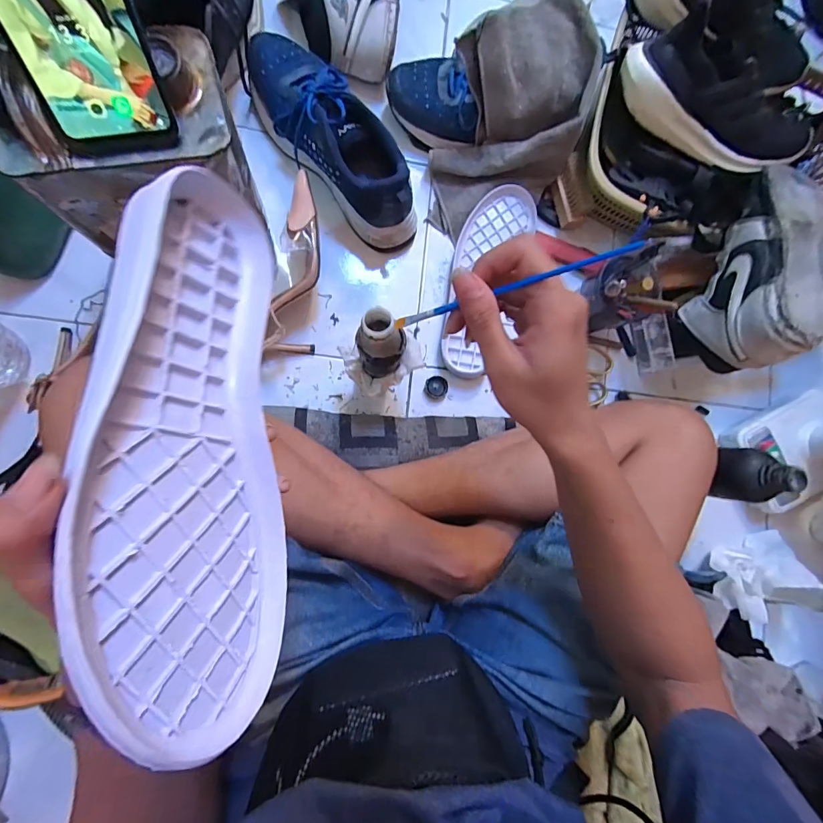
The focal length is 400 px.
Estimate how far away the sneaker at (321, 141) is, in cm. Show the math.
Edge pixels: (250, 38), (414, 237)
Real size across the view ≈ 32.6 cm
Size in the image = √((414 − 250)² + (237 − 38)²) = 258 px
Distance = focal length × real size ÷ size in the image = 400 × 32.6 ÷ 258 = 50.5 cm
